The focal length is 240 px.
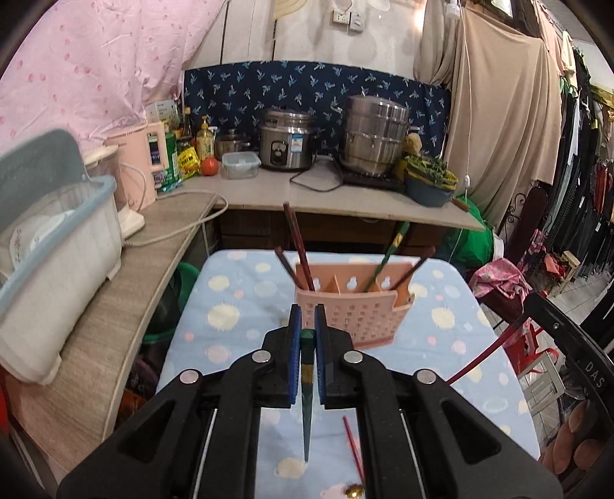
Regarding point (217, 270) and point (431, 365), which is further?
point (217, 270)

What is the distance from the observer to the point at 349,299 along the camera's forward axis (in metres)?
0.30

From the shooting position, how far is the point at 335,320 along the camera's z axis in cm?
32.9

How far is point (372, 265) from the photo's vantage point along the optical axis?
13.86 inches

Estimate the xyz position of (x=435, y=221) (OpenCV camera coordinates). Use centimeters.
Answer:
(47.8, -10.1, 78.6)

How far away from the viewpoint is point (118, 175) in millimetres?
464

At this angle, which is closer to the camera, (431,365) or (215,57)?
(431,365)

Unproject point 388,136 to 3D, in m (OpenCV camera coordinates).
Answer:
(0.314, -0.438, 0.805)

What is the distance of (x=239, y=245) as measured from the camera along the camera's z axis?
938 millimetres

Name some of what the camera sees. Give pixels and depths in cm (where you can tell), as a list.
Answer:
- green chopstick (307, 399)
- pink perforated utensil holder (357, 310): 31.3 cm
- desk (230, 307): 43.5 cm

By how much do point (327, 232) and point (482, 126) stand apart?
3.515 ft

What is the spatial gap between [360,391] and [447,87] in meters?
1.51

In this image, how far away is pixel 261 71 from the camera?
2.989 feet

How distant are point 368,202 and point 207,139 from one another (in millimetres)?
772

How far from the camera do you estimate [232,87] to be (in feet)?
3.13

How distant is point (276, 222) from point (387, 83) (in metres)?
0.93

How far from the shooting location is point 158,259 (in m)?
0.42

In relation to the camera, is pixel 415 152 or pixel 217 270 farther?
pixel 415 152
